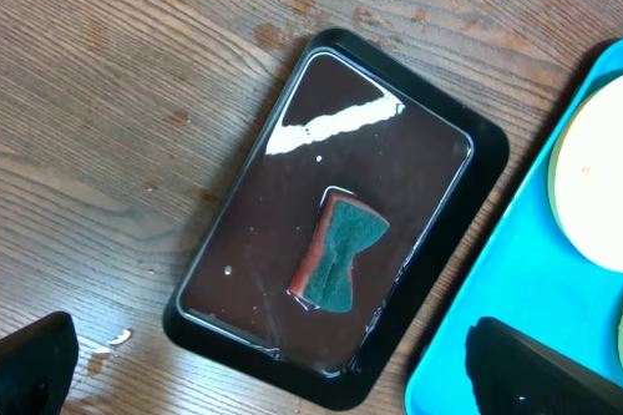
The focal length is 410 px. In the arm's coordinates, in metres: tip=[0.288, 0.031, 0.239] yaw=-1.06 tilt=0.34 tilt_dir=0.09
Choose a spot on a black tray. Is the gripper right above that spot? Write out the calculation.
Black tray: at (339, 391)
Going straight down, the gripper lands at: (229, 189)
Error right in the picture ~ 0.095 m
Error up in the picture ~ -0.183 m
Picture right, in the arm's axes = (cos(yaw), sin(yaw)) = (cos(-1.06), sin(-1.06)) = (0.489, -0.872)
Picture up, in the arm's axes = (-sin(yaw), cos(yaw)) = (0.872, 0.489)
Move = error right * picture right + error up * picture up = 0.095 * (0.489, -0.872) + (-0.183) * (0.872, 0.489) = (-0.113, -0.172) m
Goal = tip + move = (0.288, 0.031) + (-0.113, -0.172) = (0.175, -0.141) m
Length of the move = sqrt((-0.113)**2 + (-0.172)**2) = 0.206 m
Lined up (within 0.02 m)? 0.206 >= 0.02, so no
